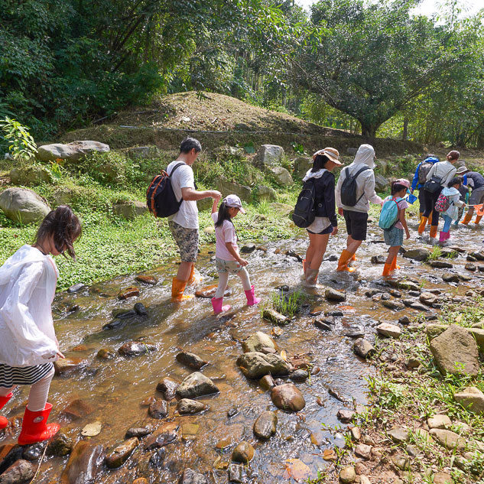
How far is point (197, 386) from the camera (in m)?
3.141
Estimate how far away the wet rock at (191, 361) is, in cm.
360.4
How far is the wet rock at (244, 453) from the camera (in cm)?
245.7
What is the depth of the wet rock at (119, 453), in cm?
247.1
